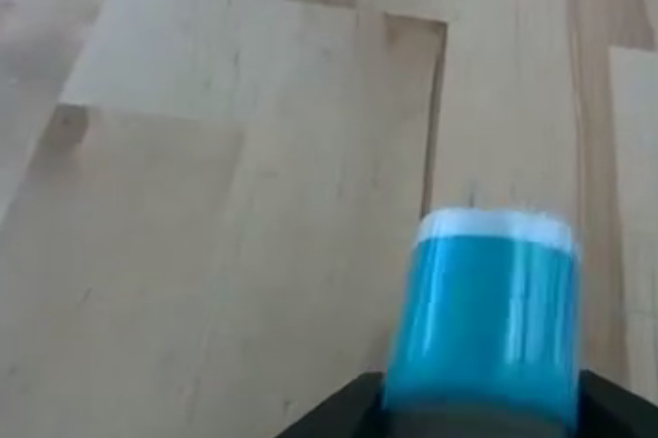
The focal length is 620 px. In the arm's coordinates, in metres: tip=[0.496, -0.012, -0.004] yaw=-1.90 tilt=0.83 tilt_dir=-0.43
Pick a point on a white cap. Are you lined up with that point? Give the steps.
White cap: pixel (496, 227)
Spot straight below the gripper: (480, 393)
Gap right in the image ≈ 0.000 m
Gap up in the image ≈ 0.020 m
Image right, in the arm's axes = (cos(yaw), sin(yaw)) = (cos(-1.90), sin(-1.90)) = (-0.323, -0.946)
Image up, in the arm's axes = (-sin(yaw), cos(yaw)) = (0.946, -0.323)
Move = gap right × image right + gap up × image up = 0.000 × (-0.323, -0.946) + 0.020 × (0.946, -0.323) = (0.019, -0.006) m
Goal = tip + move = (0.496, -0.012) + (0.019, -0.006) = (0.515, -0.018) m
Distance to move = √(0.019² + (-0.006)²) = 0.01992 m
Lined up (within 0.02 m)? 0.01992 < 0.02, so yes
